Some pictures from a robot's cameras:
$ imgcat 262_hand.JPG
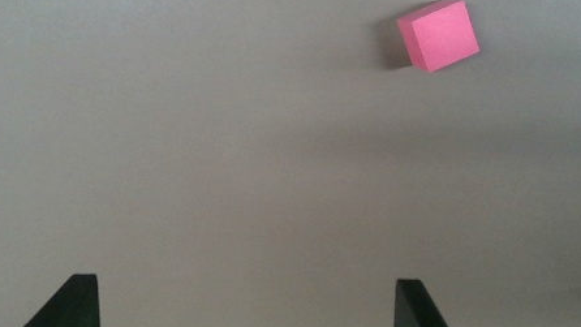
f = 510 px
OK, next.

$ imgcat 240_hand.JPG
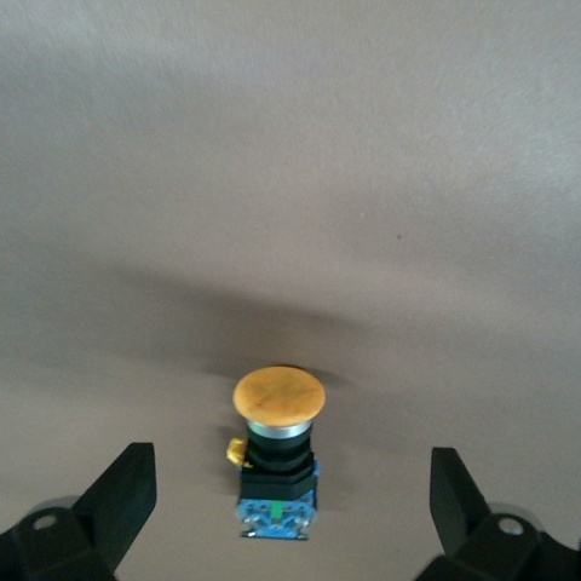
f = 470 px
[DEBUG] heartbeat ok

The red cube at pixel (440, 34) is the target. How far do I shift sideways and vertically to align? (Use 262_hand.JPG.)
right by 18.2 cm; up by 11.6 cm

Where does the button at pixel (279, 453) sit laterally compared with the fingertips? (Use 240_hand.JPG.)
left by 0.9 cm

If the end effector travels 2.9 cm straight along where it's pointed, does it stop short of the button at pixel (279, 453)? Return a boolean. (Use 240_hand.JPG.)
true

